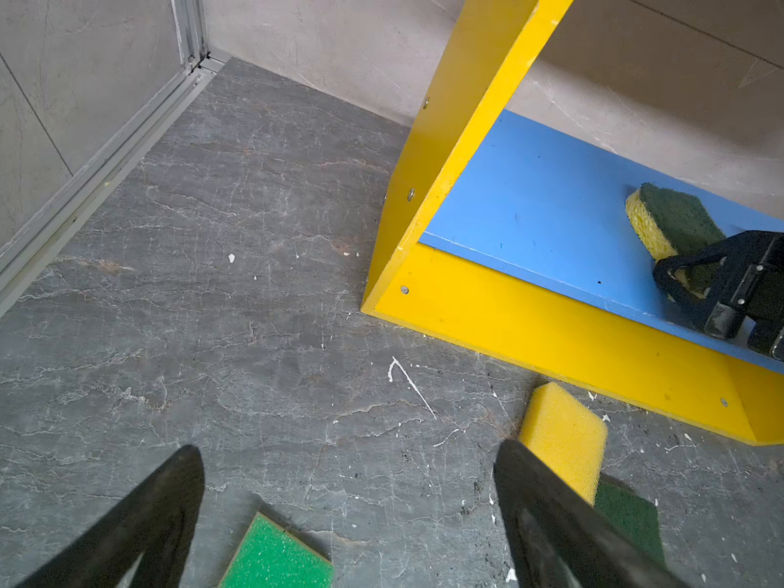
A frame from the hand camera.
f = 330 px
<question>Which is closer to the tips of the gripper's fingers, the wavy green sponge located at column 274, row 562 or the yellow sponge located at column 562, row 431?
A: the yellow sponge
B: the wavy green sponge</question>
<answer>B</answer>
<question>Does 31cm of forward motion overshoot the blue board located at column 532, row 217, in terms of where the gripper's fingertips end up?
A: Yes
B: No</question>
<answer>A</answer>
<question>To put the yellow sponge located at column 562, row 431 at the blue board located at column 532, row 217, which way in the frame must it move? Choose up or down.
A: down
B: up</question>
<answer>B</answer>
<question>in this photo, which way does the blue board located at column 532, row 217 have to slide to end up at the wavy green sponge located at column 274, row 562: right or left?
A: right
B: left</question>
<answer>B</answer>
